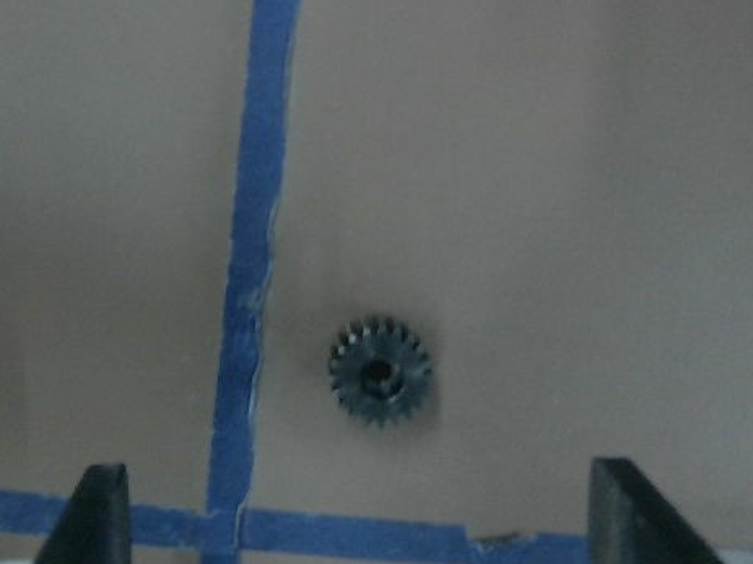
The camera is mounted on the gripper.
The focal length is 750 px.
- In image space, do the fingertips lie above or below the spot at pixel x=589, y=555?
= above
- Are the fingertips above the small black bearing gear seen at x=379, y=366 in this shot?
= no
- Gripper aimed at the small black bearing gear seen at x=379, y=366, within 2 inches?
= yes
